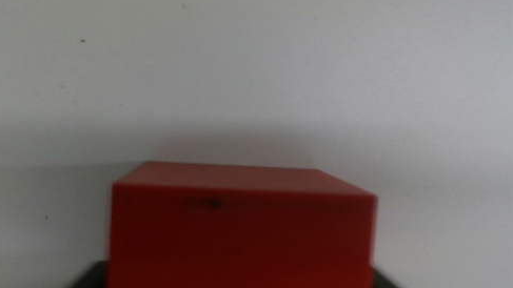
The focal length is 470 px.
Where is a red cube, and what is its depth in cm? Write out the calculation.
Location: (238, 261)
Opposite edges: (110, 258), (371, 269)
Span in the image = sqrt((371 - 110)**2 + (269 - 258)**2) = 261 px
Physical span ~ 5.3 cm
Distance from the camera = focal length * physical span / span in the image = 470 * 5.3 / 261 = 9.5 cm
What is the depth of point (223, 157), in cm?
14.0
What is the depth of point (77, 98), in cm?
13.7
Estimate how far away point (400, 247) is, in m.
0.144
